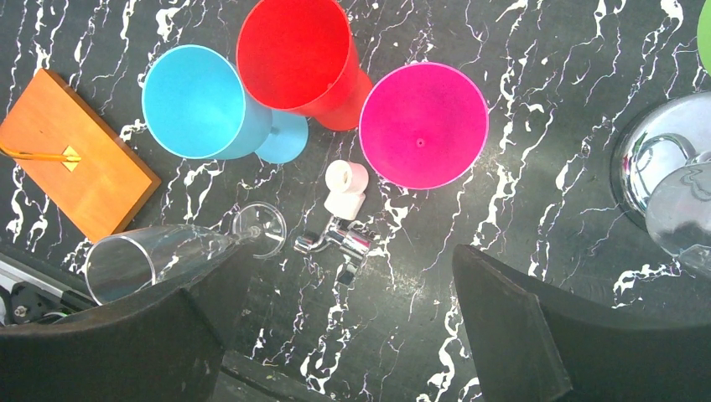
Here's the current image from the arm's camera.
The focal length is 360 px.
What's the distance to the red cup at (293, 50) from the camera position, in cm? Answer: ~29.9 centimetres
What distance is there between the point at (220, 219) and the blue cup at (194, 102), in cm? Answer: ~17.7 centimetres
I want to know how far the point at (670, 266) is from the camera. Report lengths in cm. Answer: ~36.5 centimetres
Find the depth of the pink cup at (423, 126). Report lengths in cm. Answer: ~32.7 centimetres
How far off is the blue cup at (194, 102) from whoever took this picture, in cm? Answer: ~30.8 centimetres
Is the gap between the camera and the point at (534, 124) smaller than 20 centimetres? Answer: No
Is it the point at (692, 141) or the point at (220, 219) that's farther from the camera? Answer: The point at (220, 219)
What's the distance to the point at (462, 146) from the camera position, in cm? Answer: ~26.6 centimetres
